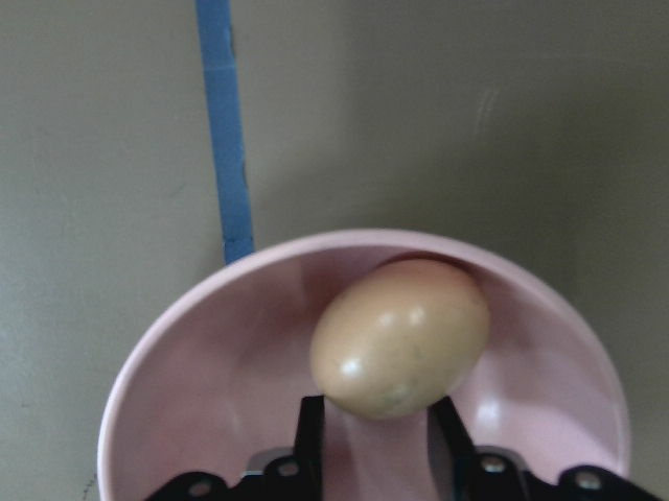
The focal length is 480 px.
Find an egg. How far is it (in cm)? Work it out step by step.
Pixel: (402, 334)
Edges: (322, 390), (478, 286)
Span in the image = sqrt((478 - 322)^2 + (390 - 286)^2) = 187 px
Physical span ≈ 5.6 cm
Depth = focal length * physical span / span in the image = 480 * 5.6 / 187 = 14.4 cm
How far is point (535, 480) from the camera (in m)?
0.112
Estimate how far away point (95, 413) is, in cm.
18.0
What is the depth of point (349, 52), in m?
0.150
